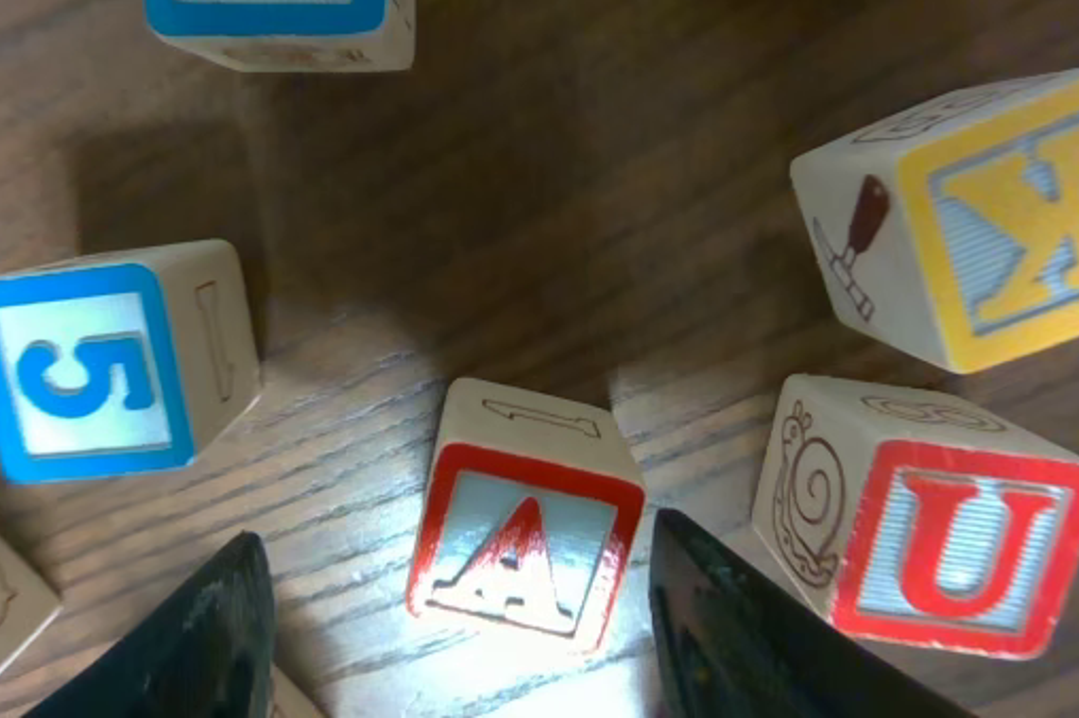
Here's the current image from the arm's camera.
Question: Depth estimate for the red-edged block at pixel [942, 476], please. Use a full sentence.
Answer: The distance from the camera to the red-edged block at pixel [942, 476] is 0.091 m.

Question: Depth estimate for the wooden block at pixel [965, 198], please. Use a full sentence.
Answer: The distance from the camera to the wooden block at pixel [965, 198] is 0.083 m.

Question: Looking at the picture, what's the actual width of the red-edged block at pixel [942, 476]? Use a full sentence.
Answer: The red-edged block at pixel [942, 476] has a width of 0.029 m.

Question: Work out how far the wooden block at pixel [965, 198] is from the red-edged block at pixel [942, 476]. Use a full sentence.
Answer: The red-edged block at pixel [942, 476] lies at a distance from the wooden block at pixel [965, 198] of about 0.036 m.

